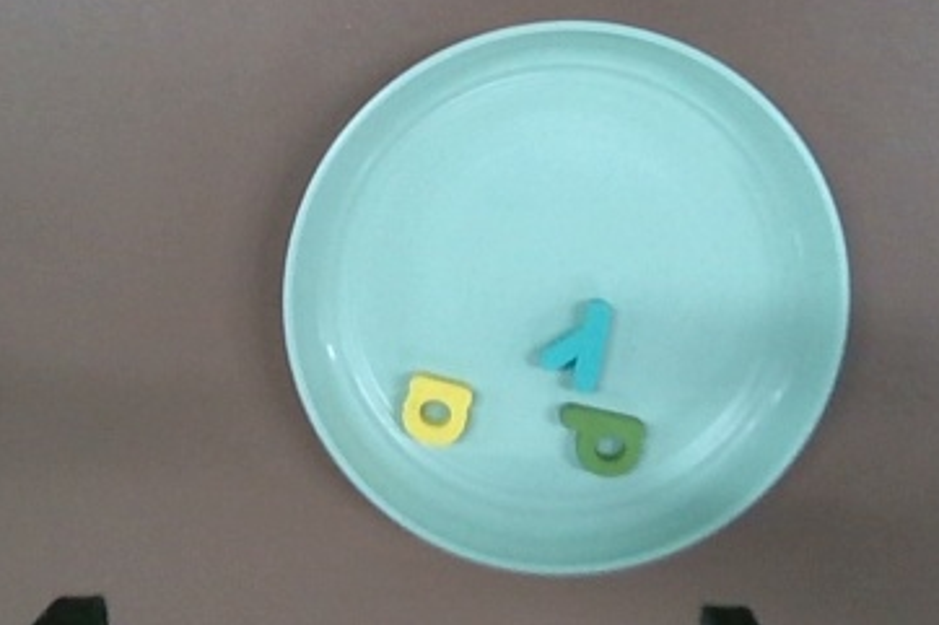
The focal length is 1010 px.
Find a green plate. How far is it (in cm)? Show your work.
Location: (680, 128)
Opposite edges: (284, 298), (849, 298)
Span in the image = 849 − 284 = 565 px
Actual span ≈ 19.9 cm
Depth = focal length × actual span / span in the image = 1010 × 19.9 / 565 = 35.6 cm
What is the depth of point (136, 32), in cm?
36.6
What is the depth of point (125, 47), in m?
0.367
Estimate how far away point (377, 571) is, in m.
0.397
